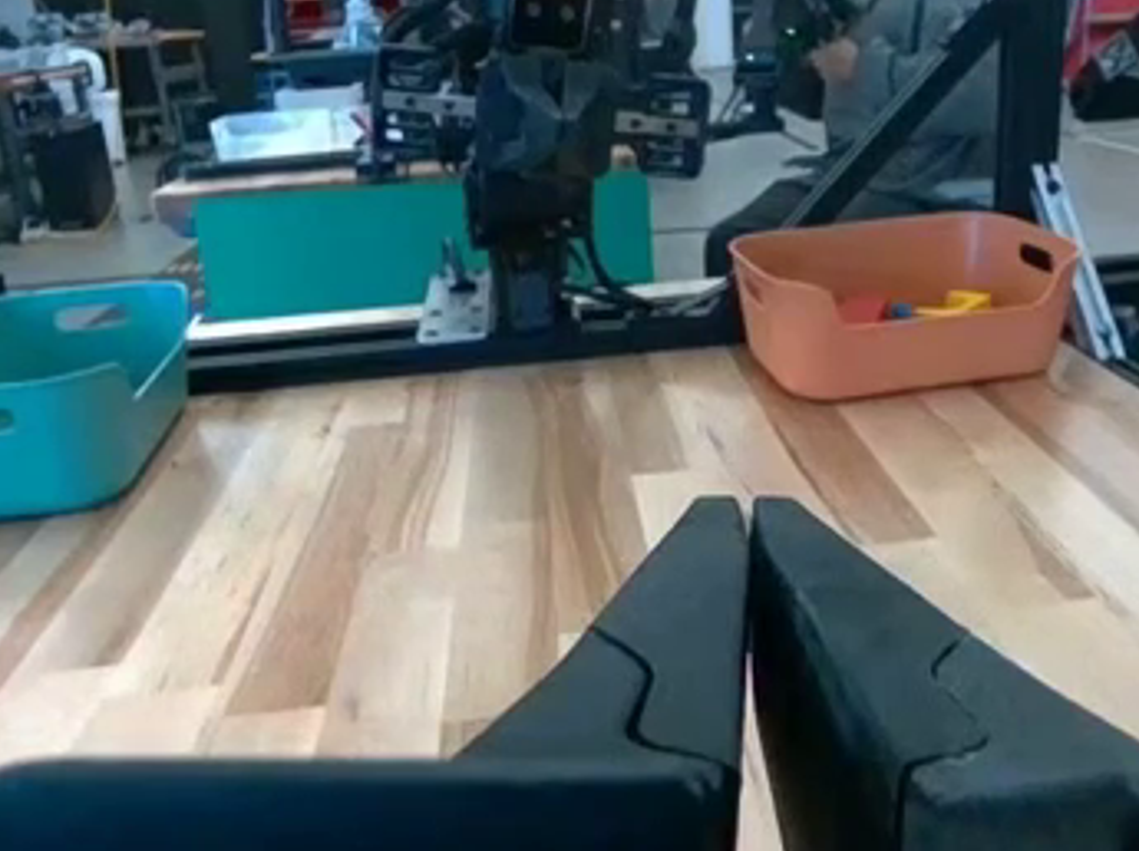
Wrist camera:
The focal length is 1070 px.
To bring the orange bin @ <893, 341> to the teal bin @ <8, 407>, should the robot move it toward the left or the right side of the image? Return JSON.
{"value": "left"}

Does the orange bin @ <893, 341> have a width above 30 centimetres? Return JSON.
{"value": false}

